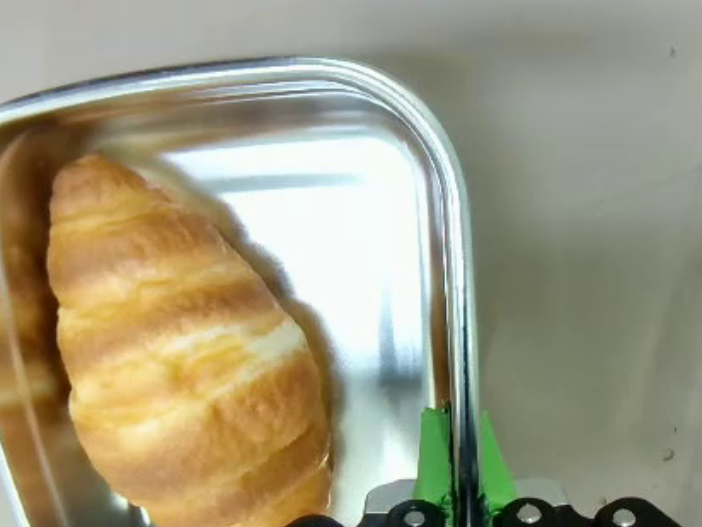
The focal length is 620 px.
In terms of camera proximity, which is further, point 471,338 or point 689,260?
point 689,260

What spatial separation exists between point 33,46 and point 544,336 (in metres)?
0.18

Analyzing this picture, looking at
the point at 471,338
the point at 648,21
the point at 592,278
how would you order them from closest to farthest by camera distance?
the point at 471,338
the point at 648,21
the point at 592,278

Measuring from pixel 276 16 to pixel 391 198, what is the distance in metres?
0.06

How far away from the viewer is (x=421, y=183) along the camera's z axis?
152 mm

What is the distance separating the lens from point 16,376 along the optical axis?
0.15m

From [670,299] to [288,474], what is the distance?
0.12 metres

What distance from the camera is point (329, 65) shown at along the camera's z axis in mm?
121

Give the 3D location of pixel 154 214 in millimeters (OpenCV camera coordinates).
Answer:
(-48, -12, 144)

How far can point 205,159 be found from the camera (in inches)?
6.18

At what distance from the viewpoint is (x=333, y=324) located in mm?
164

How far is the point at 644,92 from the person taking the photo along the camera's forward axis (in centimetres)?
14.7

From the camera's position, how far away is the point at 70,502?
163 mm

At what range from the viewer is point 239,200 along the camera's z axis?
0.16 meters

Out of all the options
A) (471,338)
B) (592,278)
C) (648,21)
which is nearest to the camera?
(471,338)

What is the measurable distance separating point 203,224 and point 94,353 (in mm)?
41

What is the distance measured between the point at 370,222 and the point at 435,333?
3.4 cm

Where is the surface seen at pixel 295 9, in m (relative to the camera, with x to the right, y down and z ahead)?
(-0.016, -0.069, 0.160)

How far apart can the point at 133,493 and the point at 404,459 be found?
7.6 cm

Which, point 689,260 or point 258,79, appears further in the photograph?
point 689,260

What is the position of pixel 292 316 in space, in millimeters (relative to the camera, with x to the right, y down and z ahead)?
(-16, 14, 165)

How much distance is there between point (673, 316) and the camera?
160 mm

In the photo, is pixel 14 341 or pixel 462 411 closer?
pixel 462 411
